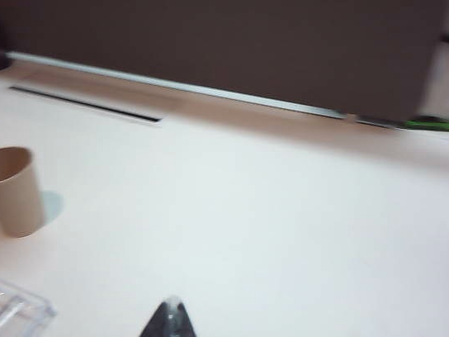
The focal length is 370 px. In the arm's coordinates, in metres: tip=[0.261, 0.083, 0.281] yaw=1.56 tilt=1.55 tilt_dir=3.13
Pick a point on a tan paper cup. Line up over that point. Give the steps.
Tan paper cup: at (14, 208)
Spot straight below the gripper: below the image
Gap right in the image ≈ -0.220 m
Gap up in the image ≈ 0.268 m
Image right, in the arm's axes = (cos(yaw), sin(yaw)) = (cos(1.56), sin(1.56)) = (0.011, 1.000)
Image up, in the arm's axes = (-sin(yaw), cos(yaw)) = (-1.000, 0.011)
Move = gap right × image right + gap up × image up = -0.220 × (0.011, 1.000) + 0.268 × (-1.000, 0.011) = (-0.270, -0.217) m
Goal = tip + move = (0.261, 0.083) + (-0.270, -0.217) = (-0.009, -0.134) m
Distance to move = √((-0.270)² + (-0.217)²) = 0.346 m
Already lined up (within 0.02 m)? 0.346 ≥ 0.02, so no
